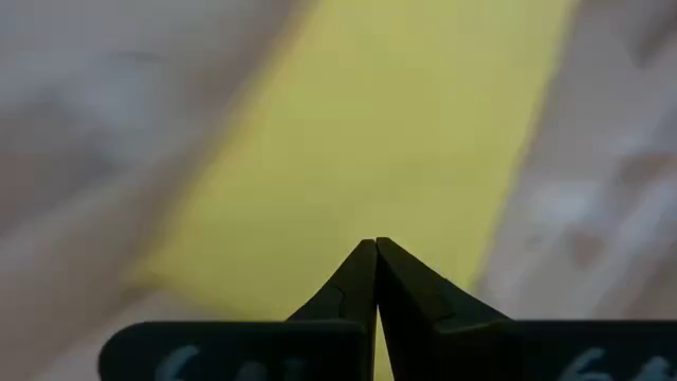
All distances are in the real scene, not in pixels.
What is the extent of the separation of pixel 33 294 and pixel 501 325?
0.147 metres

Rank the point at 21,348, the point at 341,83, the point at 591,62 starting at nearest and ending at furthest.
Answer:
the point at 21,348
the point at 341,83
the point at 591,62

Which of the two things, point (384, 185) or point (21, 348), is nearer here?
point (21, 348)

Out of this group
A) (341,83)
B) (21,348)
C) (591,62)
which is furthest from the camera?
(591,62)

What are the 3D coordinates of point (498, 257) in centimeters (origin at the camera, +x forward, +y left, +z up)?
(20.6, -9.5, -3.9)

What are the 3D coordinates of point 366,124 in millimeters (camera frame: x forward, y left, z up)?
(167, -12, 34)

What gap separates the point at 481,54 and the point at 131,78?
179mm

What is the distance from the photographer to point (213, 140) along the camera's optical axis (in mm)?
138

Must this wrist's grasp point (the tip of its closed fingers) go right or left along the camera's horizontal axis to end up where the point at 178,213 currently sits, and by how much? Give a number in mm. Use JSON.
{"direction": "left", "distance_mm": 74}

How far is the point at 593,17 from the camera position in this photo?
245 millimetres

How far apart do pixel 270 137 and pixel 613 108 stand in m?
0.264

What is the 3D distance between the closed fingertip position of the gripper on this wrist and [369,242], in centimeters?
0.9

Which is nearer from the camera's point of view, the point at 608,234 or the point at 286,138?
the point at 286,138

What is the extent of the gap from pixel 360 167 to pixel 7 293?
0.139m

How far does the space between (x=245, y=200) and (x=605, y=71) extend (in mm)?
277

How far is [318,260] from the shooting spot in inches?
6.21

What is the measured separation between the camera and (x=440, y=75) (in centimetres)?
18.5

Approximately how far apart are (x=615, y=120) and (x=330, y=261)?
9.90 inches

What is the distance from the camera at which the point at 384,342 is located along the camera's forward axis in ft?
0.561

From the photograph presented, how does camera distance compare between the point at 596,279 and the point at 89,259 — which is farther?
the point at 596,279

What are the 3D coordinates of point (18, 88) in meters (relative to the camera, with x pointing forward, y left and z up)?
(0.113, 0.108, 0.035)

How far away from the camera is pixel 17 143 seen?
113 millimetres

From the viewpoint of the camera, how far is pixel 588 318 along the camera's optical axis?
0.812 ft

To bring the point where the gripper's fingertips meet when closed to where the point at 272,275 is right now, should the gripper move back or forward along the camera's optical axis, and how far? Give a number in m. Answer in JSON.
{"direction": "forward", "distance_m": 0.040}

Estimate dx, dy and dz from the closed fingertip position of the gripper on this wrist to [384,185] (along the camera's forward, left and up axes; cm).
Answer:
(6.2, -1.1, 2.3)

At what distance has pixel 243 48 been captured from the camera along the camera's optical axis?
5.62 inches

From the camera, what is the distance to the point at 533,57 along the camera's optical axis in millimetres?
217
